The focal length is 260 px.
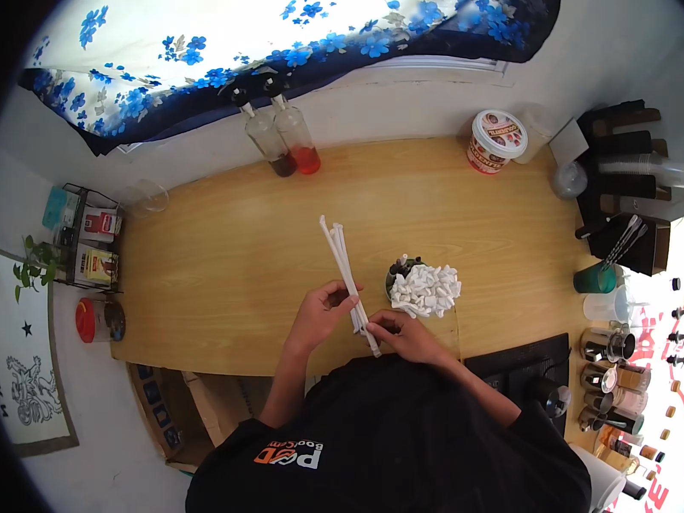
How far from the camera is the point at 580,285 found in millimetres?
450

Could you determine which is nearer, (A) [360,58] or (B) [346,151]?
(A) [360,58]

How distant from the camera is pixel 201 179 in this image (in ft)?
2.295

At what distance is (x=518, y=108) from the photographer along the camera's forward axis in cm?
44.4

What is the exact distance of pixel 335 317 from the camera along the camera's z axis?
41.0cm

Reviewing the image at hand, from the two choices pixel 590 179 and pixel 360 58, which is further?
pixel 590 179

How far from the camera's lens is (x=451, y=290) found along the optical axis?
300 millimetres

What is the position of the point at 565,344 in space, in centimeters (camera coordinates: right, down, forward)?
(53.9, 21.5, 44.1)

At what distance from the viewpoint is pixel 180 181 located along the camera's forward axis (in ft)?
2.268

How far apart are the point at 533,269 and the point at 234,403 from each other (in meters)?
0.979

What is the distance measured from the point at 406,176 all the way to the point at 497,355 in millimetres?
478

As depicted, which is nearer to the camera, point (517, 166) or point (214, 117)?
point (214, 117)

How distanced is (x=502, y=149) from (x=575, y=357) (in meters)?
0.556

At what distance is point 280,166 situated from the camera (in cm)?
61.4

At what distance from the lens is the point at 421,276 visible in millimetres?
311

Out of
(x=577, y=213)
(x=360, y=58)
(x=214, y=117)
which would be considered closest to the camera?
(x=360, y=58)

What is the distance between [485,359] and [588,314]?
337mm

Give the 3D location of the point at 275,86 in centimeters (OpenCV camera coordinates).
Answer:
(-12.3, -29.1, 37.2)

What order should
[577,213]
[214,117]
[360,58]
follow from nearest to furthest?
[360,58]
[214,117]
[577,213]

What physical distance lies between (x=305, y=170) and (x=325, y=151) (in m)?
0.081

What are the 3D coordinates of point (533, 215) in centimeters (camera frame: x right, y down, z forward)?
(48.6, -11.3, 54.0)

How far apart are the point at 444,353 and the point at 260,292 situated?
1.418 ft

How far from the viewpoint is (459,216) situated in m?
0.573
